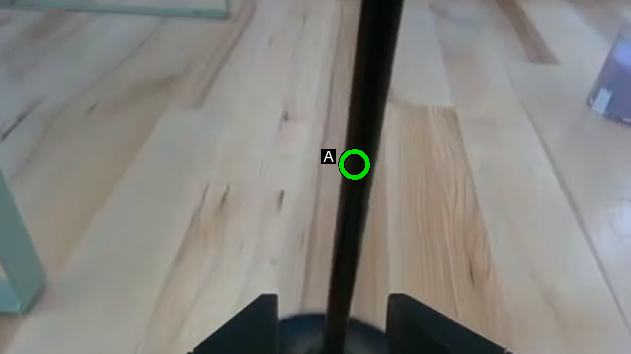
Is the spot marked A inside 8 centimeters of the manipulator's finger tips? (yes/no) yes
